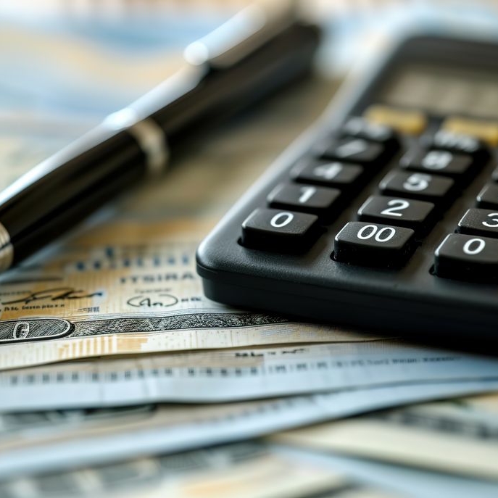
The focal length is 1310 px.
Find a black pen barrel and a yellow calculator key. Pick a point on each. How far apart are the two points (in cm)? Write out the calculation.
Black pen barrel: pixel (67, 188), depth: about 24.5 cm
Yellow calculator key: pixel (397, 119), depth: about 26.1 cm
Difference across the image: about 6.7 cm
Depth difference = 26.1 - 24.5 = 1.6 cm
Distance = sqrt(difference across the image^2 + depth difference^2) = sqrt(6.7^2 + 1.6^2) = 6.9 cm
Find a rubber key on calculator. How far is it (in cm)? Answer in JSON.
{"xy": [372, 244], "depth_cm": 21.0}
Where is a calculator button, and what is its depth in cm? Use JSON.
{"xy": [279, 230], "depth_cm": 21.6}
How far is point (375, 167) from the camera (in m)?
0.24
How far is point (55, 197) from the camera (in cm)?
24.1
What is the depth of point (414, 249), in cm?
21.3
